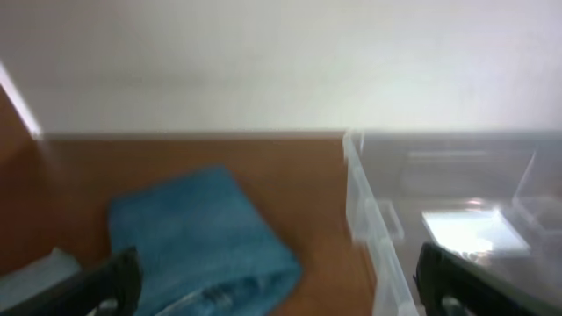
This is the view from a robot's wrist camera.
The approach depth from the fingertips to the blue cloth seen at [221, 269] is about 15.6 centimeters.
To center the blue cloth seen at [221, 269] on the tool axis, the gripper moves 6.6 centimeters left and 17.3 centimeters down.
